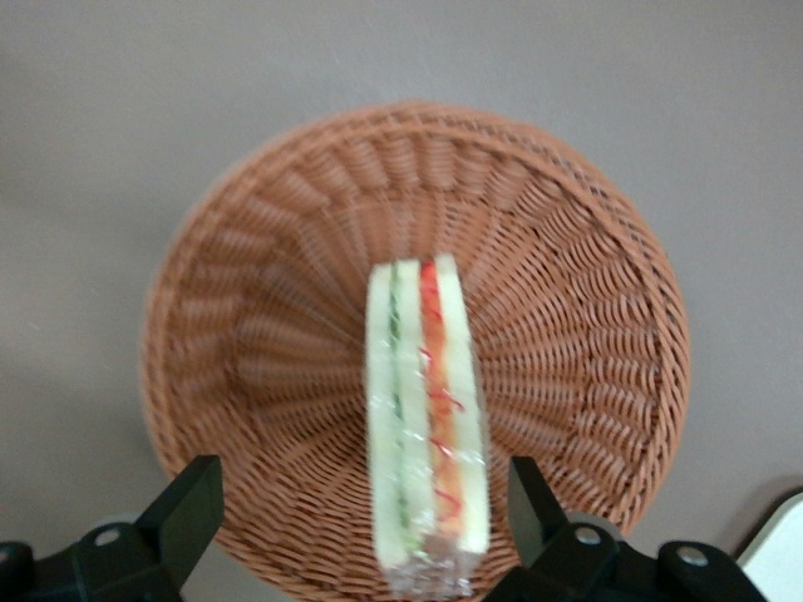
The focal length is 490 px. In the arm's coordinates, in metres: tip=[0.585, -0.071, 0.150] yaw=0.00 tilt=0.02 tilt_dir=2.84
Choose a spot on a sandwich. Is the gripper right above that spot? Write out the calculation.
Sandwich: pixel (424, 414)
Going straight down, the gripper lands at: (379, 405)
Gap right in the picture ≈ 0.020 m
Gap up in the picture ≈ -0.003 m
Picture right, in the arm's axes = (cos(yaw), sin(yaw)) = (cos(0.00), sin(0.00)) = (1.000, 0.000)
Picture up, in the arm's axes = (-sin(yaw), cos(yaw)) = (0.000, 1.000)
Move = gap right * picture right + gap up * picture up = 0.020 * (1.000, 0.000) + (-0.003) * (0.000, 1.000) = (0.020, -0.003) m
Goal = tip + move = (0.585, -0.071) + (0.020, -0.003) = (0.605, -0.074) m
Length of the move = sqrt(0.020^2 + (-0.003)^2) = 0.02022 m
Lined up (within 0.02 m)? 0.02022 >= 0.02, so no
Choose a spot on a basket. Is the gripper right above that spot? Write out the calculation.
Basket: pixel (251, 301)
Going straight down, the gripper lands at: (379, 405)
Gap right in the picture ≈ -0.082 m
Gap up in the picture ≈ 0.035 m
Picture right, in the arm's axes = (cos(yaw), sin(yaw)) = (cos(0.00), sin(0.00)) = (1.000, 0.000)
Picture up, in the arm's axes = (-sin(yaw), cos(yaw)) = (0.000, 1.000)
Move = gap right * picture right + gap up * picture up = -0.082 * (1.000, 0.000) + 0.035 * (0.000, 1.000) = (-0.082, 0.035) m
Goal = tip + move = (0.585, -0.071) + (-0.082, 0.035) = (0.503, -0.036) m
Length of the move = sqrt((-0.082)^2 + 0.035^2) = 0.089 m
Lined up (within 0.02 m)? 0.089 >= 0.02, so no
